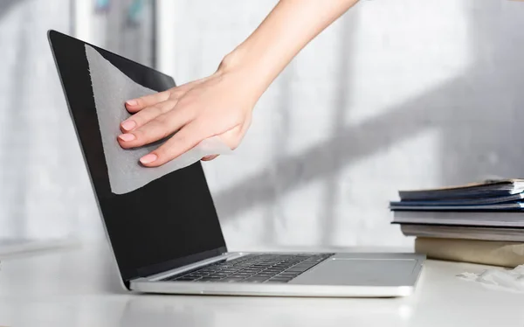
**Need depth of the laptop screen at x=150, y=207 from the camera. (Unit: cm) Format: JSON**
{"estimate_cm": 78.3}

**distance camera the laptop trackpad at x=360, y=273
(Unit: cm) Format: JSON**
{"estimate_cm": 71.8}

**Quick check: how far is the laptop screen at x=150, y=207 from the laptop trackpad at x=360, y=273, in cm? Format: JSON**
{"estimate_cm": 17.9}

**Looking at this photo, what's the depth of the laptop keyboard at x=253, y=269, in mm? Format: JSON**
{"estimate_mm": 742}

